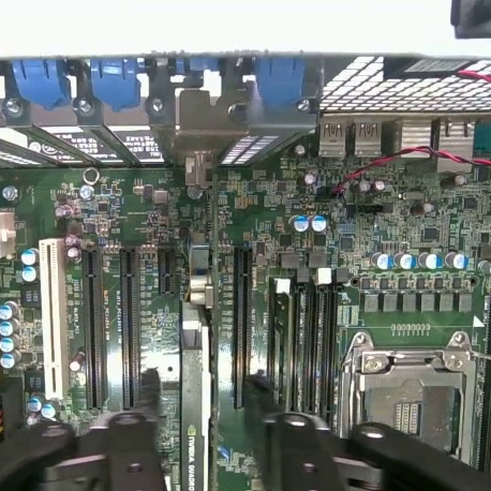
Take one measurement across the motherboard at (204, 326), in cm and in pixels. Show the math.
Physical size ~ 26.9 cm
Endpoints: (3, 338), (489, 310)
Apparent size = sqrt((489 - 3)**2 + (338 - 310)**2) = 487 px
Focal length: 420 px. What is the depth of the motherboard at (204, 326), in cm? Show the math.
Depth = focal length * physical size / apparent size = 420 * 26.9 / 487 = 23.2 cm
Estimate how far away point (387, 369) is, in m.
0.234
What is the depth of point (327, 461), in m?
0.087
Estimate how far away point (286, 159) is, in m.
0.225
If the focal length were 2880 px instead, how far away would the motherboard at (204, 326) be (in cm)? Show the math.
Depth = focal length * physical size / apparent size = 2880 * 26.9 / 487 = 159.1 cm
